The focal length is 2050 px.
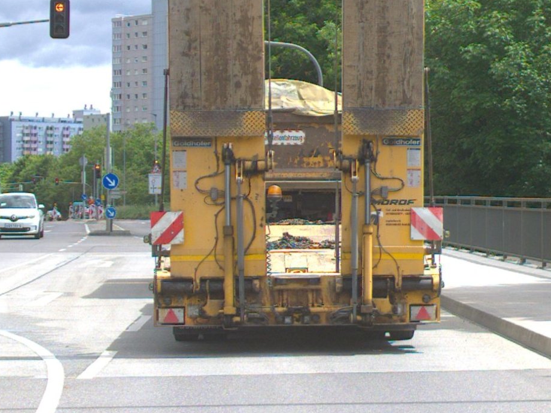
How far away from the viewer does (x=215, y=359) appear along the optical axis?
18080 millimetres

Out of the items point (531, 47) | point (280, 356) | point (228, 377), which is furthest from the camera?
point (531, 47)

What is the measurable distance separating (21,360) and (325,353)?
2769mm

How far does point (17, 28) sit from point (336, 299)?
36371mm

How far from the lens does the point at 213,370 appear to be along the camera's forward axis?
16.8m

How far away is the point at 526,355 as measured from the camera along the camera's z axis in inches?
719

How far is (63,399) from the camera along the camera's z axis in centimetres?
1452

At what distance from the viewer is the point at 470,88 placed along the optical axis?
54.0 m

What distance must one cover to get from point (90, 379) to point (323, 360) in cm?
271

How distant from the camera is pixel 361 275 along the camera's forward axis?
17.8 meters

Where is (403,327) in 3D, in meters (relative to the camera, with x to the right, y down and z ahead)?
(1.12, 1.05, 17.89)

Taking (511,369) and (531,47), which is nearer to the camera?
(511,369)

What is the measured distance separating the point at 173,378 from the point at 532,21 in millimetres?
38163

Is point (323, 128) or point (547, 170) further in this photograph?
point (547, 170)

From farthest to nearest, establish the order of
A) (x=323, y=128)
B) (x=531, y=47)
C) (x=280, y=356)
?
1. (x=531, y=47)
2. (x=323, y=128)
3. (x=280, y=356)

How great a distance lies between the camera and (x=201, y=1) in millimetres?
17554

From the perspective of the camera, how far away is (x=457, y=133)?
2232 inches

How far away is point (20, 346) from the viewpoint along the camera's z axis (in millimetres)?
19971

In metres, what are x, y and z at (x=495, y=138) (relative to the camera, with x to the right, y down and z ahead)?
(5.83, -1.79, 54.29)

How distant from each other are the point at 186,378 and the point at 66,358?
2389mm

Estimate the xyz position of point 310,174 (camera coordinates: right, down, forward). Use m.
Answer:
(0.50, -0.45, 28.80)

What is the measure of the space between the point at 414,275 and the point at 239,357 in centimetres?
176
